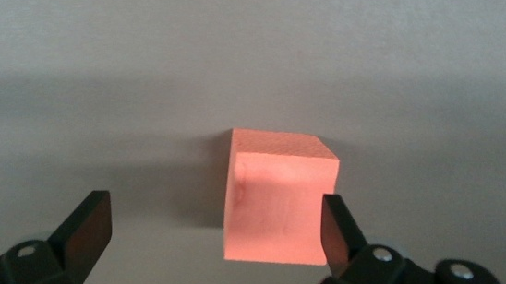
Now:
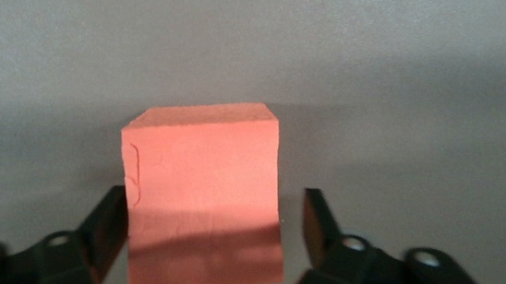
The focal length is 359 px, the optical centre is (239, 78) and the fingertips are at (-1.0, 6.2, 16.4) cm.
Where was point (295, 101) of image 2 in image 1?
[339, 138]
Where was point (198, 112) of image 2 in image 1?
[273, 140]
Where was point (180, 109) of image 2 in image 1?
[258, 133]
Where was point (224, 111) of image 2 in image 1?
[292, 141]
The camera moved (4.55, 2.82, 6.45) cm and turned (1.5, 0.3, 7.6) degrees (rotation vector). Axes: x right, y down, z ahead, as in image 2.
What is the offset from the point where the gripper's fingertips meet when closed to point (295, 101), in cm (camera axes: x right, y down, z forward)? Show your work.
Match in image 1: (339, 138)
Lens distortion: small
Without the rotation = (339, 138) rotated by (-1.5, -0.3, -7.6) degrees = (345, 134)
Shift in x = 345 - 295 = 50 px
Pixels from centre = 345 - 239 = 106 px
Depth = (focal length * move right - pixels from centre * move ahead) / shift = (359 * 4.55 - 106 * 6.45) / 50 = (1633.45 - 683.7) / 50 = 949.75 / 50 = 19.0 cm
Right of the camera = (x - centre x) * depth / focal length = (295 - 239) * 19.0 / 359 = 3.0 cm
Down from the camera = (y - centre y) * depth / focal length = (101 - 78) * 19.0 / 359 = 1.2 cm
From the fingertips = (right, down, depth) - fingertips = (3.0, 1.2, 19.0) - (-1.0, 6.2, 16.4) = (4.0, -5.0, 2.6) cm
Between the fingers? no
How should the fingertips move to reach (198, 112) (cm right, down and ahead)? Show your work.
Match in image 1: (273, 140)
Lens distortion: small
Without the rotation = (273, 140) rotated by (-1.5, -0.3, -7.6) degrees = (280, 145)
Shift in x = 280 - 198 = 82 px
Pixels from centre = 280 - 239 = 41 px
Depth = (focal length * move right - pixels from centre * move ahead) / shift = (359 * 4.55 - 41 * 6.45) / 82 = (1633.45 - 264.45) / 82 = 1369 / 82 = 16.7 cm
Right of the camera = (x - centre x) * depth / focal length = (198 - 239) * 16.7 / 359 = -1.9 cm
Down from the camera = (y - centre y) * depth / focal length = (112 - 78) * 16.7 / 359 = 1.6 cm
From the fingertips = (right, down, depth) - fingertips = (-1.9, 1.6, 16.7) - (-1.0, 6.2, 16.4) = (-0.9, -4.6, 0.3) cm
Between the fingers? no
